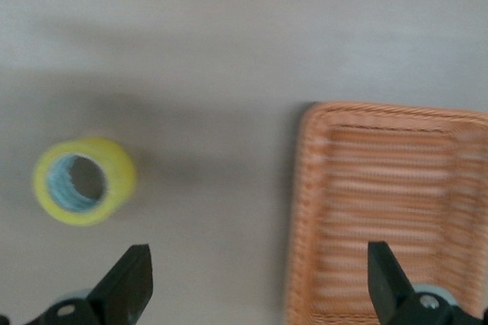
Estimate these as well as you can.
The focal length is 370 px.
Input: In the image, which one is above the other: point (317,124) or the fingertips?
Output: point (317,124)
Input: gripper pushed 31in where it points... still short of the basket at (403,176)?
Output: no
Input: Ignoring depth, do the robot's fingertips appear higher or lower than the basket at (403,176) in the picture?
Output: lower
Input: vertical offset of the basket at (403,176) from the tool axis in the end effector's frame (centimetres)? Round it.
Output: 6cm down
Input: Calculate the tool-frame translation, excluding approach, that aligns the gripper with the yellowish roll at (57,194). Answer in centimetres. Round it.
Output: 28cm to the left, 8cm down
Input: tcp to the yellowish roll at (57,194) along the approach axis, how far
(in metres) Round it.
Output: 0.30m
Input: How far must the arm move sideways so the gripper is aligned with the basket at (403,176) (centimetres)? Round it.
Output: 18cm to the right
